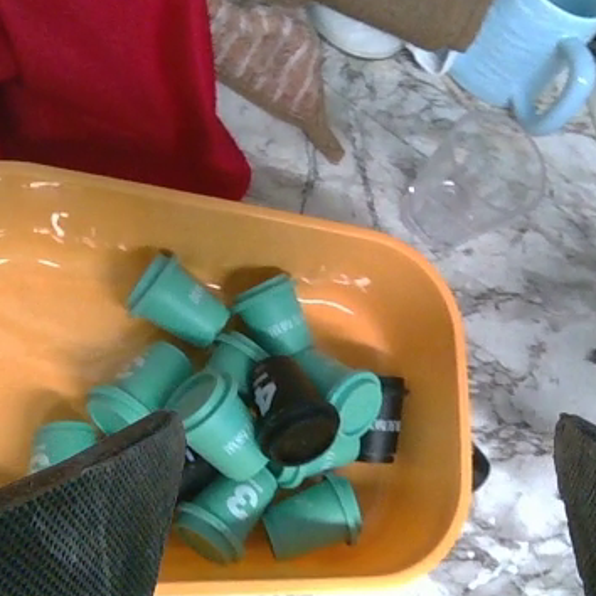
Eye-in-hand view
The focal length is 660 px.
Query: Right or left: which direction should I push the blue mug located at (536, 24) to widen its gap from the photo's centre line?
Result: Right
Query: To look directly at the red cloth located at (46, 51), should a person sharing the camera's viewpoint turn left or right?
Result: Left
